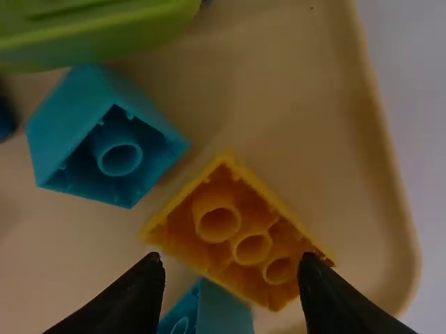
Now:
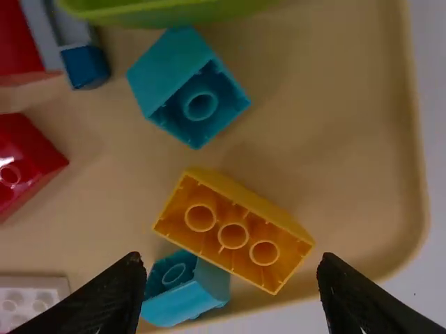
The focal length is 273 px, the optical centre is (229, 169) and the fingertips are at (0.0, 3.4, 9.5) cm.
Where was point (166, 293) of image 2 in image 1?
out of view
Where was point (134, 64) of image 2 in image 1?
[30, 117]
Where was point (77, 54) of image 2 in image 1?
out of view
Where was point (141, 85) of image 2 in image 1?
[37, 144]
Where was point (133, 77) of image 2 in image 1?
[30, 134]
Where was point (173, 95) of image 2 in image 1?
[73, 154]
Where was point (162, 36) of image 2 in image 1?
[64, 78]
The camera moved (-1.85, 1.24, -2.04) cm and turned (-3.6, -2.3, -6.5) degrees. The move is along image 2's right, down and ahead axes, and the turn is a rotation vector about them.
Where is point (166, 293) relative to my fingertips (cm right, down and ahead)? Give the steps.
In image 1: out of view, so can't triangulate
Estimated depth ≈ 11.5 cm
Right of the camera = (x - centre x) · depth / focal length = (166 - 229) · 11.5 / 273 = -2.7 cm
Down from the camera = (y - centre y) · depth / focal length = (293 - 169) · 11.5 / 273 = 5.2 cm
From the fingertips = (right, down, depth) - fingertips = (-2.7, 5.2, 11.5) - (0.0, 3.4, 9.5) = (-2.7, 1.8, 2.0) cm
Would the fingertips close on that exact spot? no
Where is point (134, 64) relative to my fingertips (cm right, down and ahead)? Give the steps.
In image 1: (30, 117)
Lens distortion: small
Corrected for the turn = (30, 117) rotated by (3.6, 2.3, 6.5) degrees = (51, 79)
Disparity in x = 51 - 134 = -83 px
Pixels from centre = 51 - 229 = -178 px
Depth = (focal length · move right - pixels from centre · move ahead) / disparity = (273 · (-1.85) - (-178) · (-2.04)) / (-83) = (-505.05 - 363.12) / (-83) = -868.17 / (-83) = 10.5 cm
Right of the camera = (x - centre x) · depth / focal length = (134 - 229) · 10.5 / 273 = -3.7 cm
Down from the camera = (y - centre y) · depth / focal length = (64 - 169) · 10.5 / 273 = -4.0 cm
From the fingertips = (right, down, depth) - fingertips = (-3.7, -4.0, 10.5) - (0.0, 3.4, 9.5) = (-3.7, -7.4, 1.0) cm
Would the fingertips close on that exact spot? no
